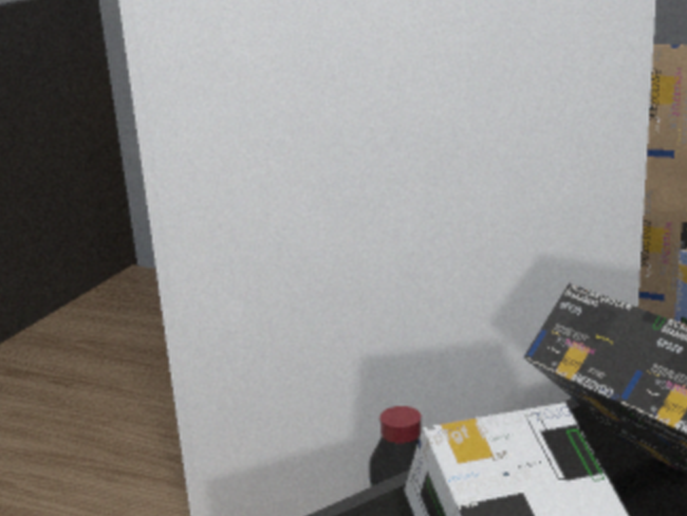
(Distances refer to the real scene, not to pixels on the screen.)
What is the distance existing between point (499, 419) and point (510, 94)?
0.27 m

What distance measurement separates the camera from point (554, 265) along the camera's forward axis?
0.80m

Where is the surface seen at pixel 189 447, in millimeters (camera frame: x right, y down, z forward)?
(-121, 148, 802)

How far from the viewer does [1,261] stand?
1182 mm

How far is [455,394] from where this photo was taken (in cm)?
82.7

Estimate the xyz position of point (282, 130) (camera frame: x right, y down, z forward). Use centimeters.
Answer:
(-4.3, -9.0, 72.5)

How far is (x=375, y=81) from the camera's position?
0.72 m

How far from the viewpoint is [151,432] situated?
985 millimetres

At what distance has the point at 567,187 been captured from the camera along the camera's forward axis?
78.1 cm

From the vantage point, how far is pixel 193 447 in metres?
0.80

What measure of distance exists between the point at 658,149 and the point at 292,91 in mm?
576

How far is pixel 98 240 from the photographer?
133.6cm

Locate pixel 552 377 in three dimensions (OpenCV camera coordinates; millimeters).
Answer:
(140, 80, 682)

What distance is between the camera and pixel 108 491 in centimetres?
89.5
